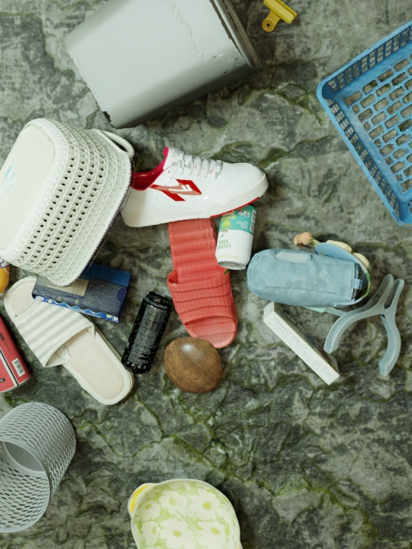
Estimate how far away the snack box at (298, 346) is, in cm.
113.6
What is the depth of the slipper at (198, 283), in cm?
114.5
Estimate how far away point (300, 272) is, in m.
1.041
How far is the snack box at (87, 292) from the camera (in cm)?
116.4
